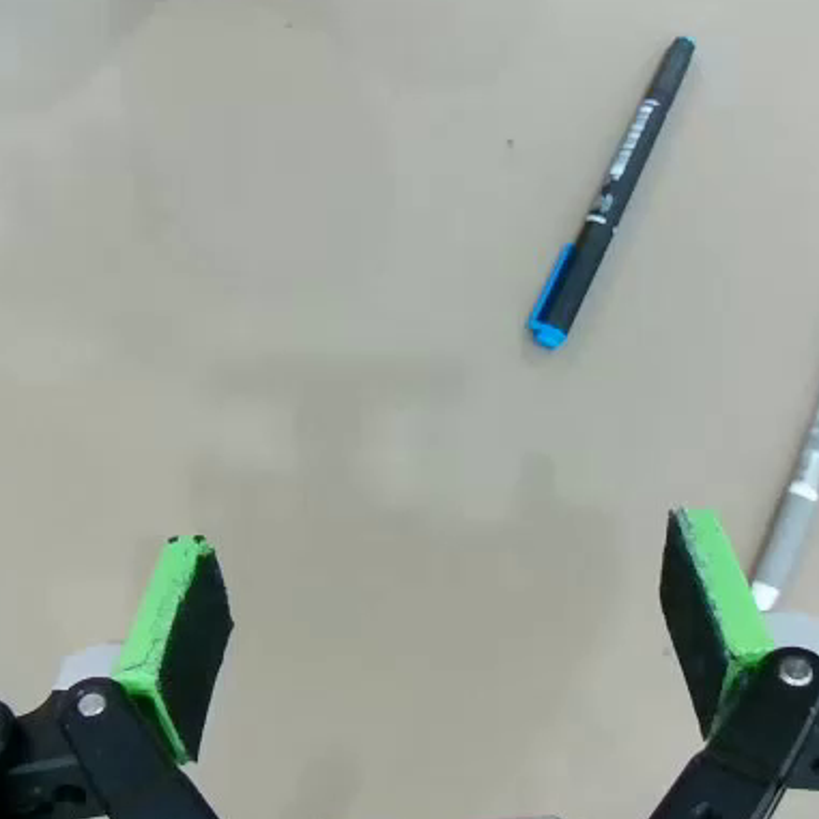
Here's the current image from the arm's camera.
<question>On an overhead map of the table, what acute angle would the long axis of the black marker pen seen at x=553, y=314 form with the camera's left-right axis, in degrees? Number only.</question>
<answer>63</answer>
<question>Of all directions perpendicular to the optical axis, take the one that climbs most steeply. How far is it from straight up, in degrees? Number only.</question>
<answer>83</answer>
